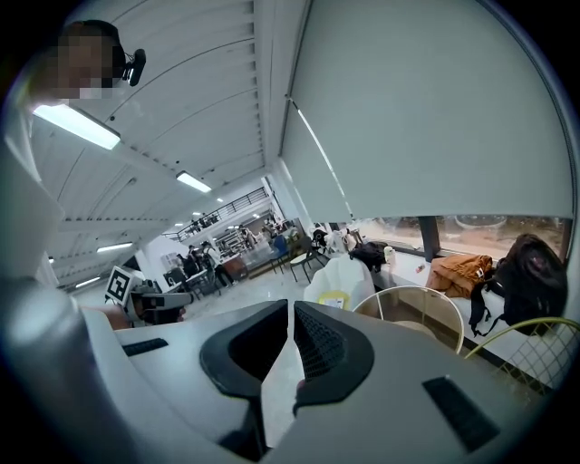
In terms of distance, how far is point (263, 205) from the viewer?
15.319ft

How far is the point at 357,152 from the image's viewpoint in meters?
0.972

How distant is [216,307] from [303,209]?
124.02 inches

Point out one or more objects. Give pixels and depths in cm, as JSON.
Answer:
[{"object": "sofa", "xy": [348, 276], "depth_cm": 115.4}]

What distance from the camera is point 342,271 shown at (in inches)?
51.23

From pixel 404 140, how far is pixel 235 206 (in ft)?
15.878

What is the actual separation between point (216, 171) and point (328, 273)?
324.5cm

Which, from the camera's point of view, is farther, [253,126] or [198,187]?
[198,187]

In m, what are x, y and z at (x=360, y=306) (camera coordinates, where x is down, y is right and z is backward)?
(0.453, 0.432, -0.749)

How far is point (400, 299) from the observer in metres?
0.712

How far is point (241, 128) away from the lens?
195.7cm

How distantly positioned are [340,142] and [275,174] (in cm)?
278.5

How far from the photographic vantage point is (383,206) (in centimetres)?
98.4

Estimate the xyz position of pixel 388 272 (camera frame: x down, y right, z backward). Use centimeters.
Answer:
(31.2, 79.8, -97.1)

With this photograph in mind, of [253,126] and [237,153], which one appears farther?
[237,153]

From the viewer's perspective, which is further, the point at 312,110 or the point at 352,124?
the point at 312,110

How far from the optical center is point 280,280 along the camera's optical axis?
278.9 centimetres

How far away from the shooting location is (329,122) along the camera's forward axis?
106.3cm
